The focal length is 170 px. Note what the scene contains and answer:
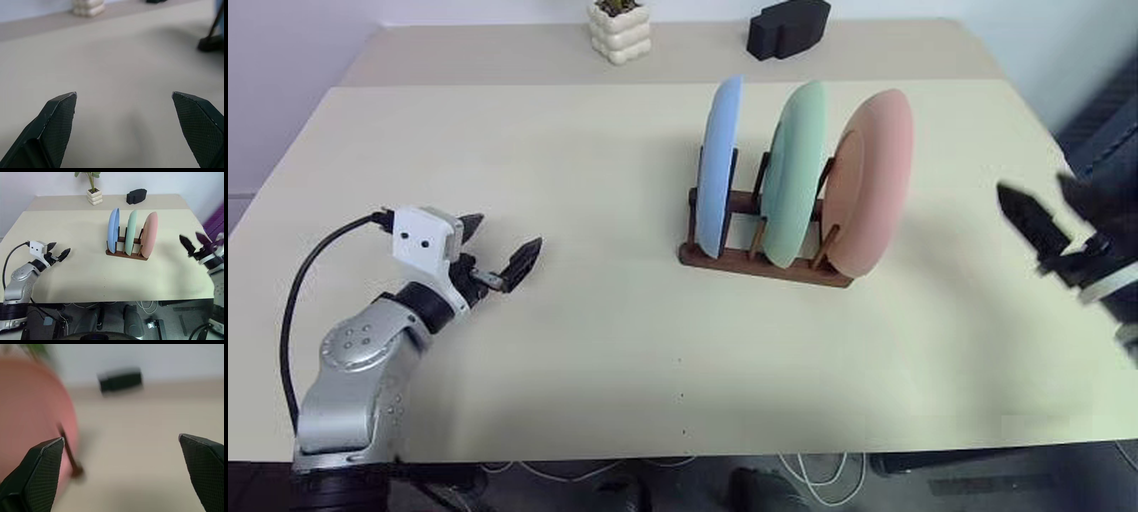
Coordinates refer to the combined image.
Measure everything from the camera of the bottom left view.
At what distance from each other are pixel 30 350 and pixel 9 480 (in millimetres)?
693

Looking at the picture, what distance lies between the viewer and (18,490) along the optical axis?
54 mm

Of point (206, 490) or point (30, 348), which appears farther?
point (30, 348)

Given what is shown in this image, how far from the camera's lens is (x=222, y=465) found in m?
0.066

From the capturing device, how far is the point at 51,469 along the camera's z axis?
0.256 feet

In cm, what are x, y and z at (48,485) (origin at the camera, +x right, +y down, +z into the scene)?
(-2.9, 2.6, 7.4)

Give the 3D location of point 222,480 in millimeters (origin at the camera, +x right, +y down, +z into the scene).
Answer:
(44, 21, 66)

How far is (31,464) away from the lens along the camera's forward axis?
0.065 meters

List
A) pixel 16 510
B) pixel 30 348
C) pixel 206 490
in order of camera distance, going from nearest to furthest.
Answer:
pixel 16 510
pixel 206 490
pixel 30 348

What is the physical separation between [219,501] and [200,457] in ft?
0.067

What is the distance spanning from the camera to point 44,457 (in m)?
0.071

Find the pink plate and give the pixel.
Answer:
[12,427]

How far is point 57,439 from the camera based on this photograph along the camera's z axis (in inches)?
3.69

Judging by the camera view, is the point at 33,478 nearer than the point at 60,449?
Yes

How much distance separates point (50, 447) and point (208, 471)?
0.074 meters

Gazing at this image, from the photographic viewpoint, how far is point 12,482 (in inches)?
2.26

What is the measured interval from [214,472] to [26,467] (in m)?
0.077

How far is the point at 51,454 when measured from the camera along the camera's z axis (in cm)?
7.9
